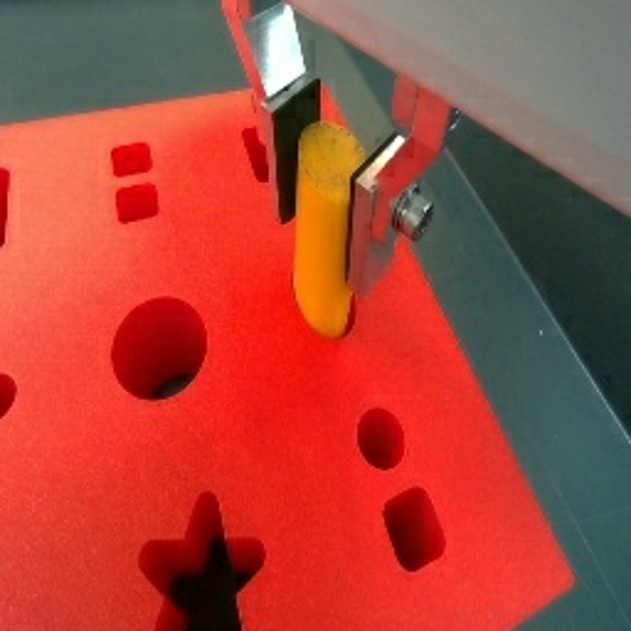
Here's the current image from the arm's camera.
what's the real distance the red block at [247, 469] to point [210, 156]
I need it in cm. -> 12.6cm.
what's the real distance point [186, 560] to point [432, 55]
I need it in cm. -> 13.1cm.
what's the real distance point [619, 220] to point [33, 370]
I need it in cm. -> 28.8cm.
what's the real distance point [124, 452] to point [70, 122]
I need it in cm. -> 14.6cm.
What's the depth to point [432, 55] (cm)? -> 6.8cm.
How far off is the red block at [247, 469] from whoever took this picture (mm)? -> 132mm.
